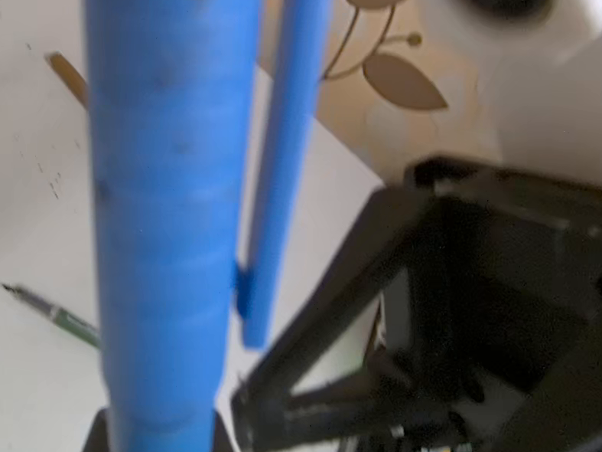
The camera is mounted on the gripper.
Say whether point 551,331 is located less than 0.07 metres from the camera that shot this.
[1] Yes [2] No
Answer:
2
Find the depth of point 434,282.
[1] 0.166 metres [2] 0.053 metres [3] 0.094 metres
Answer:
1
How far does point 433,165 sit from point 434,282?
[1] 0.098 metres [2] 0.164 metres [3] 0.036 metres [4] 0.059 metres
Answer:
3
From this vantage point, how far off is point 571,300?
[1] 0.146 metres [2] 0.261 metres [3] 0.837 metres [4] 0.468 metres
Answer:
1
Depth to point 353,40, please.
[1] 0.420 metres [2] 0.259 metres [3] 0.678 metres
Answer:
3
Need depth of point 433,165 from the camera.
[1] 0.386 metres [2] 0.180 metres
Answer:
2
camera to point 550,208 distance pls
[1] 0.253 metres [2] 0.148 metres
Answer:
2
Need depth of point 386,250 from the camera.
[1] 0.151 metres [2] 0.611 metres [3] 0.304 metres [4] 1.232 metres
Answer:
1
